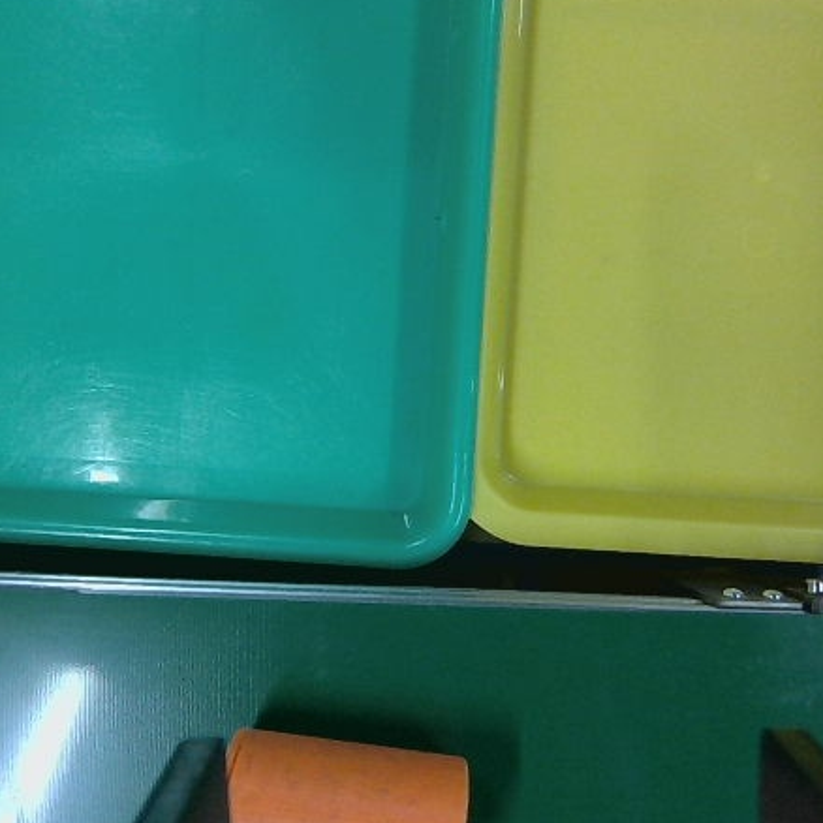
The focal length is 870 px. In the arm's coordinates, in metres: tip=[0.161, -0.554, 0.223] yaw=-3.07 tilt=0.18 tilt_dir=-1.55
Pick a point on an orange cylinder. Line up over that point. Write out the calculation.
Orange cylinder: pixel (341, 814)
Where the gripper would land: (454, 625)
Gap right in the picture ≈ -0.039 m
Gap up in the picture ≈ -0.055 m
Picture right, in the arm's axes = (cos(yaw), sin(yaw)) = (cos(-3.07), sin(-3.07)) = (-0.997, -0.072)
Picture up, in the arm's axes = (-sin(yaw), cos(yaw)) = (0.072, -0.997)
Move = gap right × picture right + gap up × picture up = -0.039 × (-0.997, -0.072) + (-0.055) × (0.072, -0.997) = (0.035, 0.058) m
Goal = tip + move = (0.161, -0.554) + (0.035, 0.058) = (0.196, -0.496) m
Length of the move = √(0.035² + 0.058²) = 0.068 m
Lined up before the move (within 0.02 m)? 0.068 ≥ 0.02, so no
